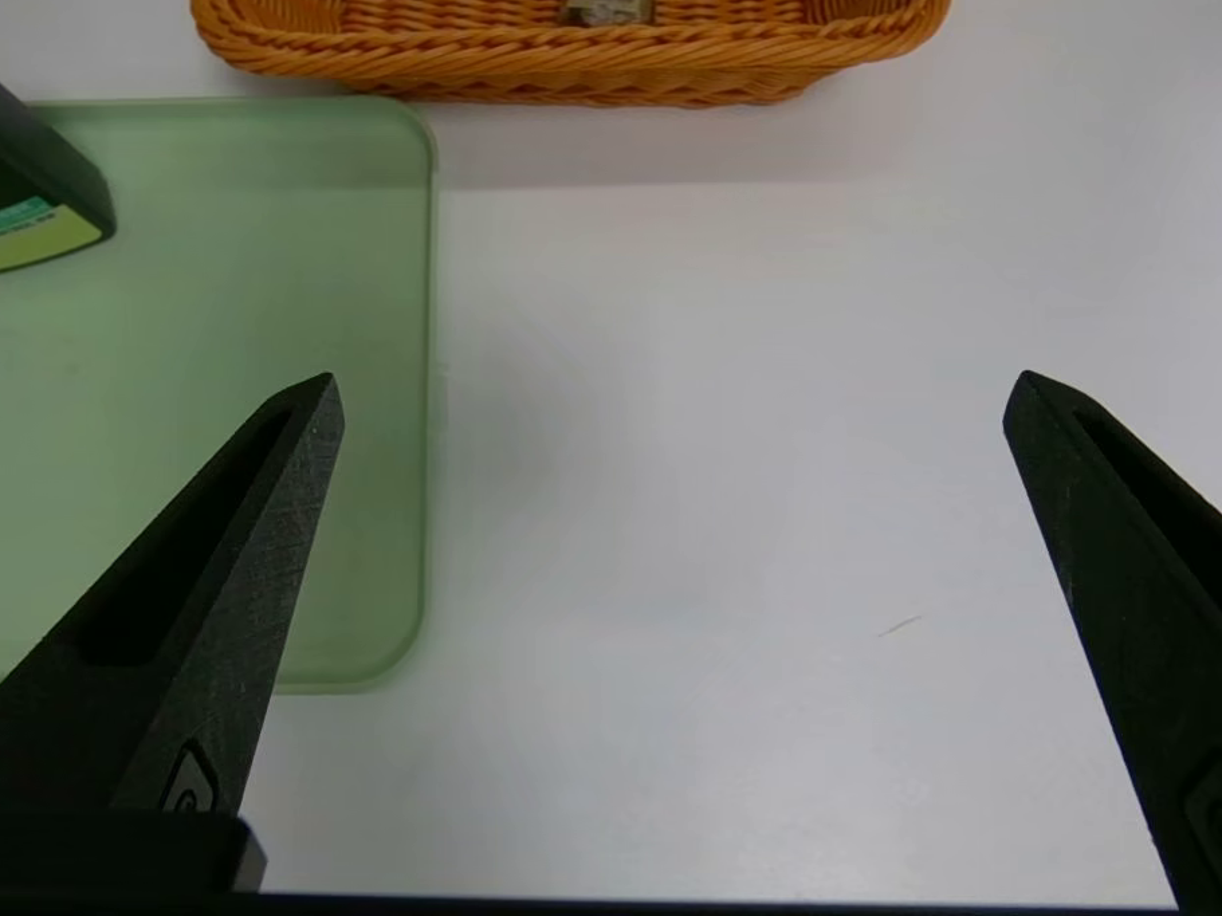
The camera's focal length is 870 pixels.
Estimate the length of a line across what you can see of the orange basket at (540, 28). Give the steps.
Real size ≈ 28.4 cm
Edges: (199, 28), (935, 28)
Apparent size = 935 − 199 = 736 px
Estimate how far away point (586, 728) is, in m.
0.363
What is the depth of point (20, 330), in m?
0.396
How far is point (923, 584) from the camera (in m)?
0.375
